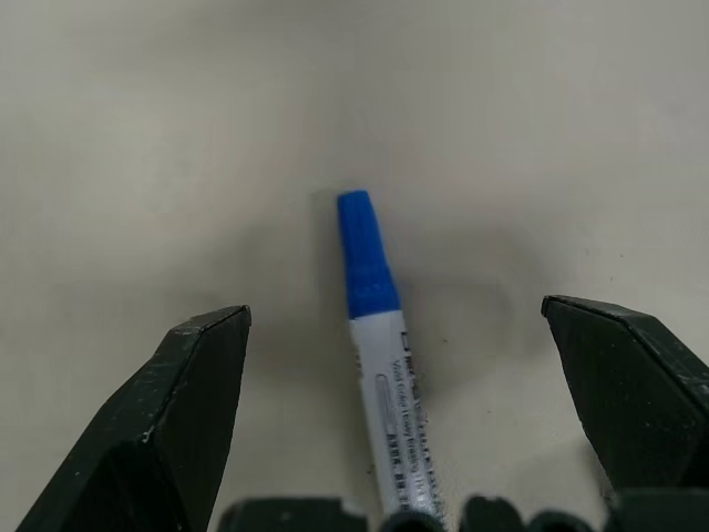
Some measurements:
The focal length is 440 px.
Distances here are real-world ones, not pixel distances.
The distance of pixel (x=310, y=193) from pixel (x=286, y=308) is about 35 mm.
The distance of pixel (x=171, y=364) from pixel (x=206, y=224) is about 71 mm.
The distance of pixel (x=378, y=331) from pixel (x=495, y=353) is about 34 mm.
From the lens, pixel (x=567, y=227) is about 127 mm away.
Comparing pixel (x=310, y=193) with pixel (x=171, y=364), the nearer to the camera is pixel (x=171, y=364).
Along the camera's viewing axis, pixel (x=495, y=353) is 121 mm out.
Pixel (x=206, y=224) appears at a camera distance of 132 mm.
